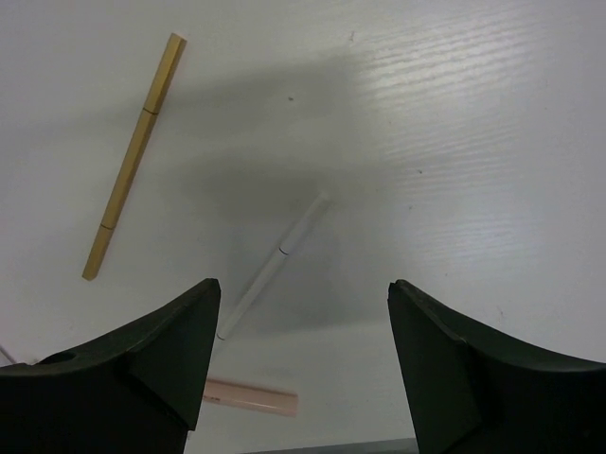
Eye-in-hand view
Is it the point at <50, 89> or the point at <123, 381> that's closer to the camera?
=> point at <123, 381>
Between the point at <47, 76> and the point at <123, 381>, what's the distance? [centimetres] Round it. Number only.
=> 19
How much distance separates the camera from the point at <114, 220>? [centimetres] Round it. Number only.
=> 21
